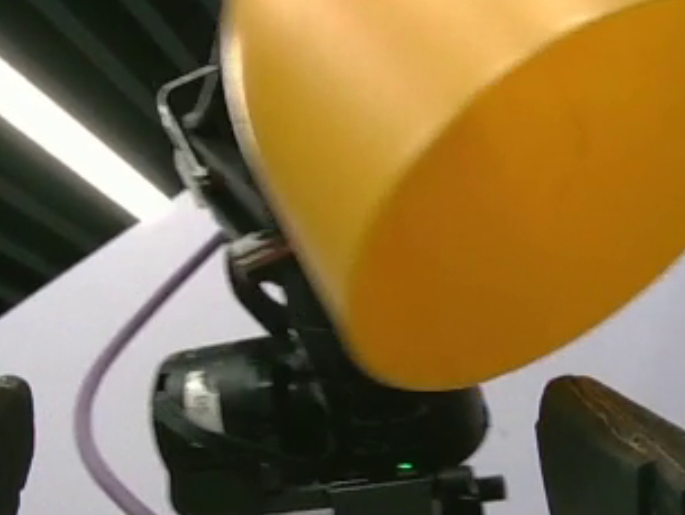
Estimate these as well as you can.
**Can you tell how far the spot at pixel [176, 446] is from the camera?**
It's roughly 325 mm from the lens.

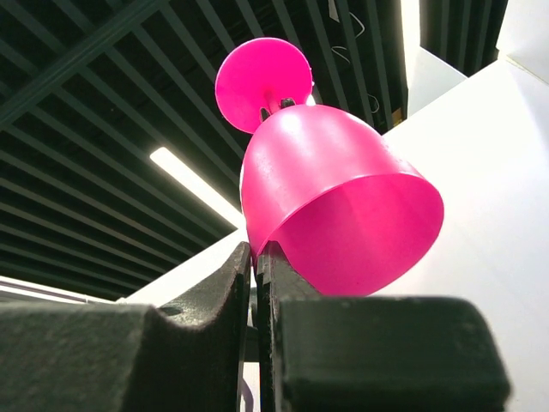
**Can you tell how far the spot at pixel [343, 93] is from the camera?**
It's roughly 2433 mm from the lens.

